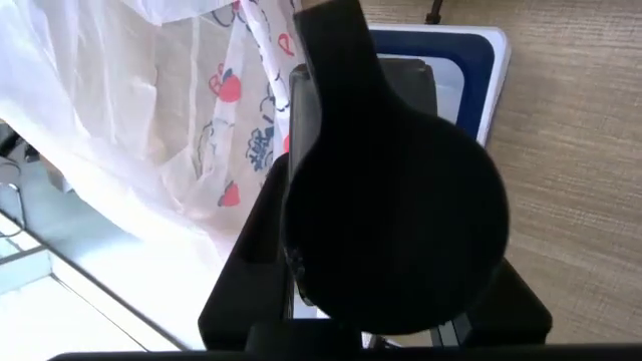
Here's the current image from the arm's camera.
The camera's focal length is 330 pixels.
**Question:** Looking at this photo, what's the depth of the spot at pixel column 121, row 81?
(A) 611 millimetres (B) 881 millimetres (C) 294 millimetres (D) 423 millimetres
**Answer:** C

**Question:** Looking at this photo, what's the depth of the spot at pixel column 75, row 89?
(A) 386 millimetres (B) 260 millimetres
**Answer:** B

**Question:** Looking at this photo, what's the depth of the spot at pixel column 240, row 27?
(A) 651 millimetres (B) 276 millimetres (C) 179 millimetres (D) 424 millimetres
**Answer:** B

